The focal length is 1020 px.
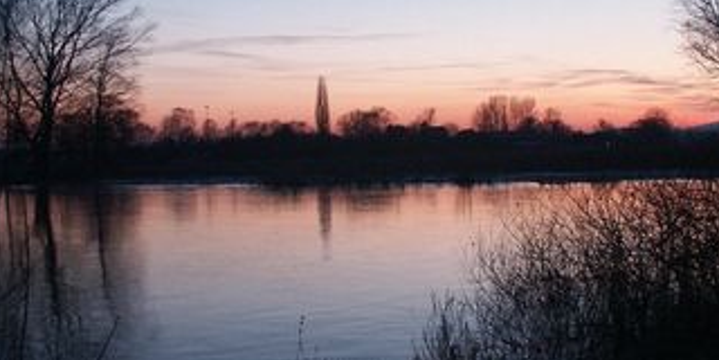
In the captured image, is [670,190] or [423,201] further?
[423,201]

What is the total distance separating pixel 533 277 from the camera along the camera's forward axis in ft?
51.0

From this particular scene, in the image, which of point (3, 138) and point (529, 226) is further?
point (529, 226)

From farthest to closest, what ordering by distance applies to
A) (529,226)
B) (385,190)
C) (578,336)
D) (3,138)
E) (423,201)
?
(385,190) → (423,201) → (529,226) → (578,336) → (3,138)

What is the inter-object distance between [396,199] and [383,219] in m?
12.8

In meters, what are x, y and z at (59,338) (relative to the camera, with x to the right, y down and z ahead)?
(-3.82, 2.02, 13.16)

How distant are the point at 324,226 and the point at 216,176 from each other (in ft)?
160

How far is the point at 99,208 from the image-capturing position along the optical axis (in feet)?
143

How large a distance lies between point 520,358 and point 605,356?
40.7 inches

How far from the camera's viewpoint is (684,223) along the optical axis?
46.2ft

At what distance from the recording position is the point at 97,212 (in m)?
40.5

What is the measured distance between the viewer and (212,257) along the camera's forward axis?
24.2m

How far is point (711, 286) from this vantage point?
13.6m

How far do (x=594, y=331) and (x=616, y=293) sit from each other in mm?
871

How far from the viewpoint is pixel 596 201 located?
1702cm

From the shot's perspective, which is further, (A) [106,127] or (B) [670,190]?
(A) [106,127]

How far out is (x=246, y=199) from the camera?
50.6 meters

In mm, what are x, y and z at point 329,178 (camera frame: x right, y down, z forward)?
(-2121, -66, 72339)

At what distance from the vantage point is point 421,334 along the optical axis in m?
14.0

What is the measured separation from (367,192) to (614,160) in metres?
26.6

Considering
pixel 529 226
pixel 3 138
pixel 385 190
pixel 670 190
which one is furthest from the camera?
pixel 385 190

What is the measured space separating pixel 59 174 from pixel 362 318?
59573 mm

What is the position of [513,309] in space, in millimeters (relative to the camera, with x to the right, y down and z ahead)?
(2225, 1868, 14688)
